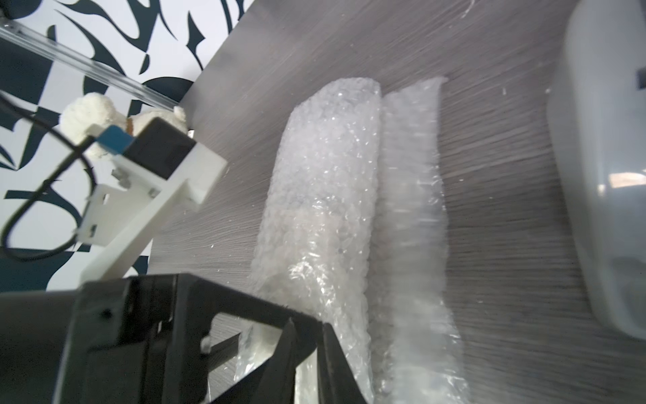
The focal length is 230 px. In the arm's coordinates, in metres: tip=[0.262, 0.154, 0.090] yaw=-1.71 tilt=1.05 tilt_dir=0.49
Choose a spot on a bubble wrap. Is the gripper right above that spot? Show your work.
Bubble wrap: pixel (310, 257)
Going straight down, the gripper lands at: (400, 315)
Offset right in the image ≈ -0.027 m
Offset up in the image ≈ 0.033 m
Image right, in the arm's axes = (cos(yaw), sin(yaw)) = (cos(-1.71), sin(-1.71)) = (-0.139, -0.990)
Image up, in the arm's axes = (-sin(yaw), cos(yaw)) = (0.990, -0.139)
Move = offset right · image right + offset up · image up = -0.027 · (-0.139, -0.990) + 0.033 · (0.990, -0.139) = (0.036, 0.022) m
Goal = tip + move = (0.262, 0.154) + (0.036, 0.022) = (0.298, 0.176) m
Distance to move = √(0.036² + 0.022²) = 0.042 m
Lined up (within 0.02 m)? 0.042 ≥ 0.02, so no
